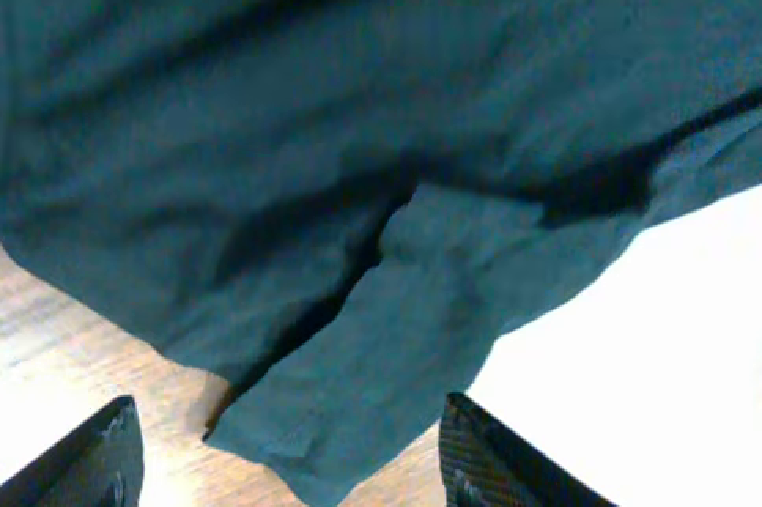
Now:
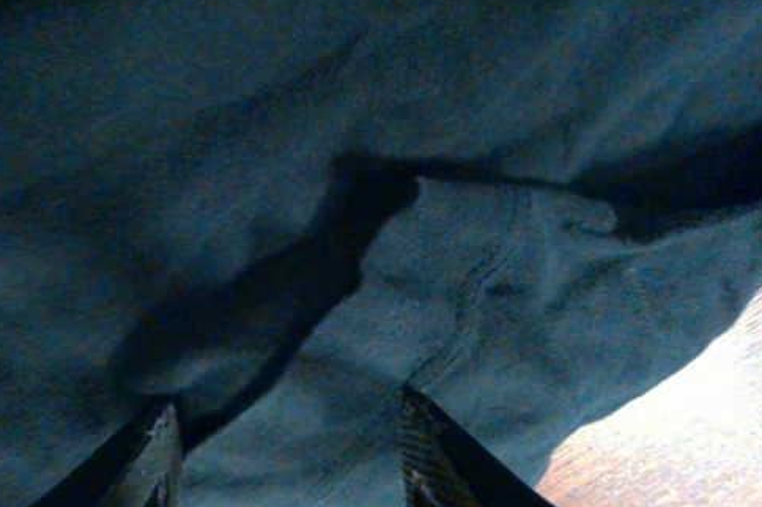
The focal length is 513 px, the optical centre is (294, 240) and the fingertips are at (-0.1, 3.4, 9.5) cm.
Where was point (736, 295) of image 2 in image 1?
[599, 265]
